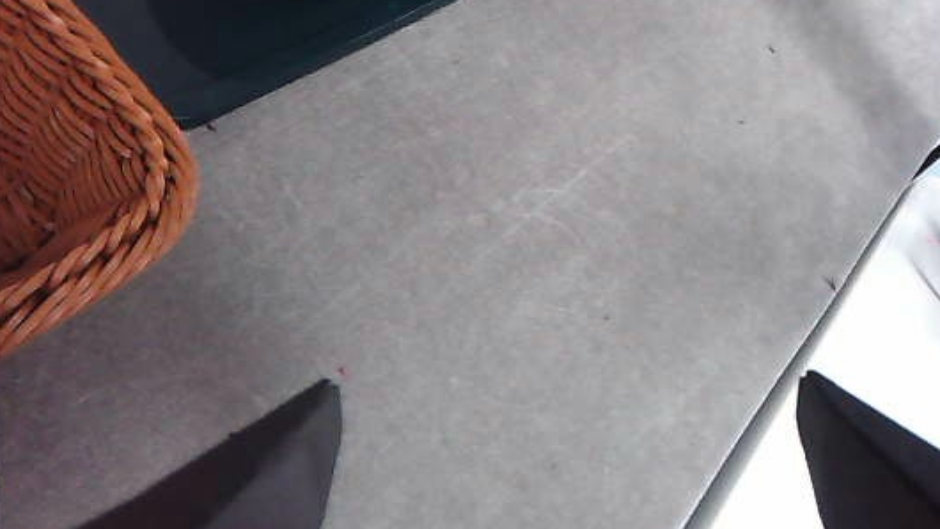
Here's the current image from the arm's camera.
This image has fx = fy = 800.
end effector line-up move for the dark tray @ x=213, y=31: left: 6 inches, then up: 1 inch
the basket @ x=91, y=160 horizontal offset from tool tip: left: 6 inches
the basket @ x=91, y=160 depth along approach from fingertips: 5 inches
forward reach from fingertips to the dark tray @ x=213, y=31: 9 inches
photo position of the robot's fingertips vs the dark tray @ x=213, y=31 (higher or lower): lower
